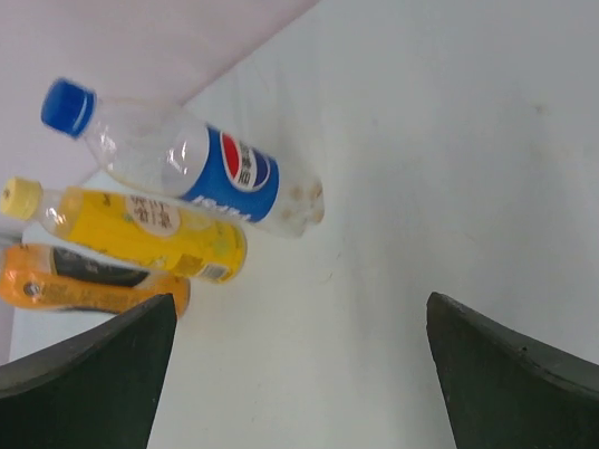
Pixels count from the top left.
### If crop_x is updated from the yellow bottle located at (145, 232)'s center x to the orange bottle located at (34, 277)'s center x, does the crop move toward the left or right?
left

### In the OpenGL convention, where the camera looks down the negative z axis, which object has a z value nearer to zero, the blue cap located at (68, 105) or the yellow bottle located at (145, 232)?
the blue cap

